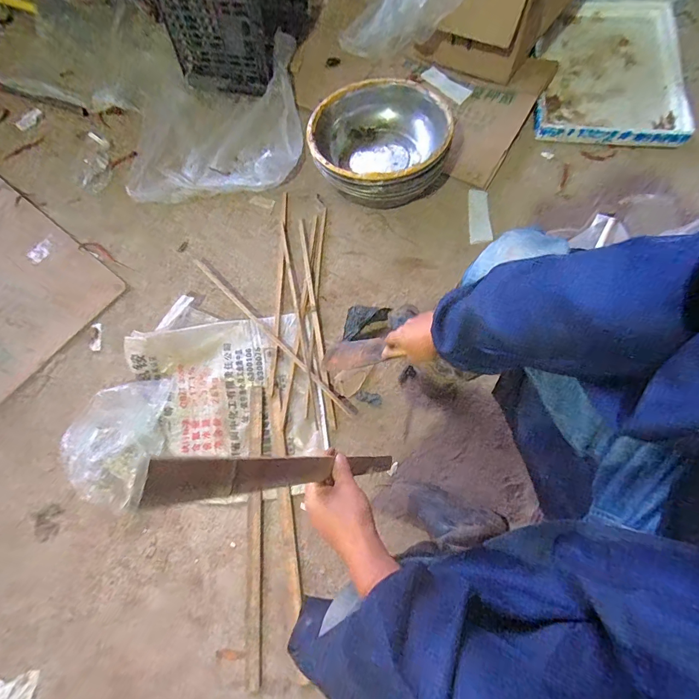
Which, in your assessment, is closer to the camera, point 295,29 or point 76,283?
point 76,283

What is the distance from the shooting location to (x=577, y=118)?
3.787 feet

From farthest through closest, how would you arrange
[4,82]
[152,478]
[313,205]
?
[4,82]
[313,205]
[152,478]

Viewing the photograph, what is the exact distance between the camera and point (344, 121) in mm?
1084

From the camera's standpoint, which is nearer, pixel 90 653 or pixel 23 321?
pixel 90 653

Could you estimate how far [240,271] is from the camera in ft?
3.36

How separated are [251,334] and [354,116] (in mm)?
707

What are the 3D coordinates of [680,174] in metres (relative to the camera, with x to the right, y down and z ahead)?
(1.064, -0.564, 1.187)

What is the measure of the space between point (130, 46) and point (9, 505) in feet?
4.91

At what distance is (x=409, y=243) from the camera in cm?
105.5

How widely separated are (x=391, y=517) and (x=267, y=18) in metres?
1.44

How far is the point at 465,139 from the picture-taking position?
3.786ft

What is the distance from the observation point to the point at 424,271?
1.03 metres

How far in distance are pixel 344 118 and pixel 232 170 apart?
1.220 feet

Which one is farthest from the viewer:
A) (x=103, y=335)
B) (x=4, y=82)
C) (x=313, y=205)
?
(x=4, y=82)

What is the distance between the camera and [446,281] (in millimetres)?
1023

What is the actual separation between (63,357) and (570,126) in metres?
1.59

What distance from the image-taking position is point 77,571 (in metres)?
0.80

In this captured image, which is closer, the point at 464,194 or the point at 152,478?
the point at 152,478

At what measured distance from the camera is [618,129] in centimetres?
109.1

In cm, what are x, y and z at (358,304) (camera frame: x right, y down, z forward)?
(2.4, -12.2, 99.6)

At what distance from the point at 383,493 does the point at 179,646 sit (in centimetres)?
51.2

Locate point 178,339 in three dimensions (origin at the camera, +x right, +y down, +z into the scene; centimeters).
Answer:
(-41.6, -2.5, 89.5)
